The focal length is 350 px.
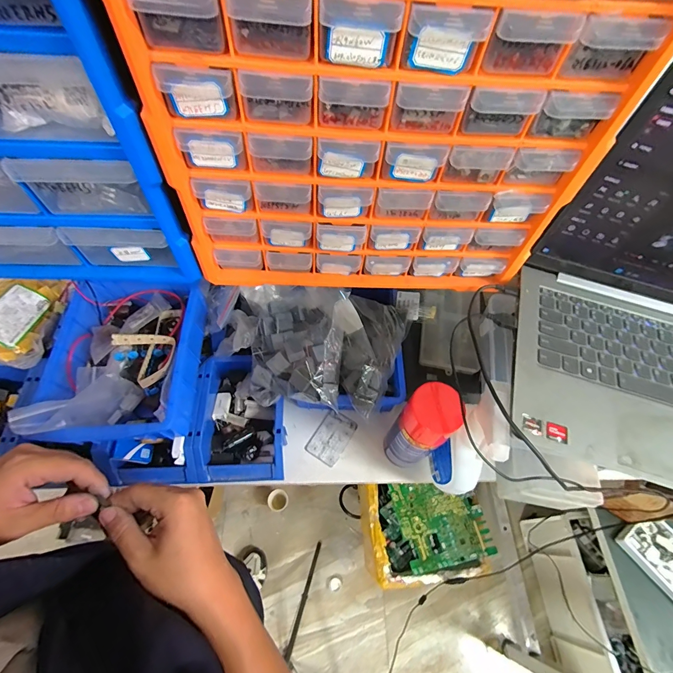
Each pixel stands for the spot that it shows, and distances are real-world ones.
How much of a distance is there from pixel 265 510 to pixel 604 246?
54.22 inches

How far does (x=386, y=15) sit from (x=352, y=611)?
1.555m

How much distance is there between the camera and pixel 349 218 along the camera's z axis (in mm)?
357

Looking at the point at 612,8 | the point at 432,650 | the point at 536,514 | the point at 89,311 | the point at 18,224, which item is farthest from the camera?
the point at 536,514

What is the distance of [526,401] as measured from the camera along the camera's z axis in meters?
0.340

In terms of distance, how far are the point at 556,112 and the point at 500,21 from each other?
8.1cm

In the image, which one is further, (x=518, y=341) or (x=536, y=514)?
(x=536, y=514)

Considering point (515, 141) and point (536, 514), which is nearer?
point (515, 141)

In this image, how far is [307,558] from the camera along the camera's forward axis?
1302 mm

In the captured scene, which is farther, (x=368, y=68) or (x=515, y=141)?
(x=515, y=141)

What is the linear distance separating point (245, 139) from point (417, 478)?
500mm

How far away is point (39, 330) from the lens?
54.8 cm

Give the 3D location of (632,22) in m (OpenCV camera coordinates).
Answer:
(0.187, -0.199, 0.221)

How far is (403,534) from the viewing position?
1.031 metres

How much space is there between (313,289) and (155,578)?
398 millimetres

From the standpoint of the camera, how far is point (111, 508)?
323 millimetres

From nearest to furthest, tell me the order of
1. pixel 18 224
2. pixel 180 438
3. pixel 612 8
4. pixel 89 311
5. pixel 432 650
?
pixel 612 8, pixel 18 224, pixel 180 438, pixel 89 311, pixel 432 650

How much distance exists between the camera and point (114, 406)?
18.08 inches

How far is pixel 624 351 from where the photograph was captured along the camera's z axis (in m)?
0.376

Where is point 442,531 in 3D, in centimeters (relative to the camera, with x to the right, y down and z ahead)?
(30.8, 56.3, 101.0)

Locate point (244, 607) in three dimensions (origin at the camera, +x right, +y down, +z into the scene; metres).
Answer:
(-0.086, 0.254, 0.327)

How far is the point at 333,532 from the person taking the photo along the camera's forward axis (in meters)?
1.351

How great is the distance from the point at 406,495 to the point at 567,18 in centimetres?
108.8
